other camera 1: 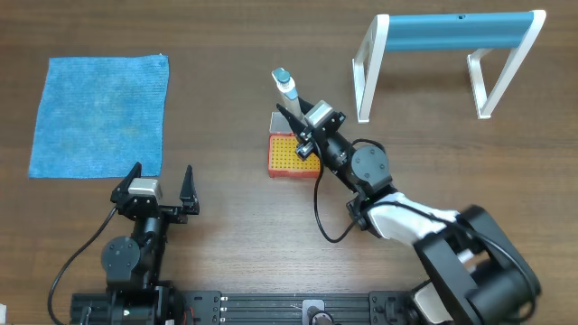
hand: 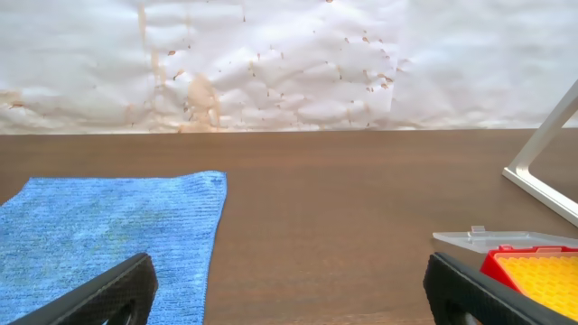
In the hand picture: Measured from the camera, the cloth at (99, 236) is 344 mm away.
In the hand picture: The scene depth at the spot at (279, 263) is 318 mm.
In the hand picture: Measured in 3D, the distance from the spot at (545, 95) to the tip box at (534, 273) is 583 mm.
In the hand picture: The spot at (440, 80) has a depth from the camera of 600 mm.
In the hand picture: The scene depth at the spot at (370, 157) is 524 mm.
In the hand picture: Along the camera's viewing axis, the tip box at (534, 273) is 239 mm out.
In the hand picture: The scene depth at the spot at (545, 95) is 629 mm.
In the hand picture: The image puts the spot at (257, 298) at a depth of 280 mm.
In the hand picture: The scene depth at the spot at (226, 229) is 363 mm.
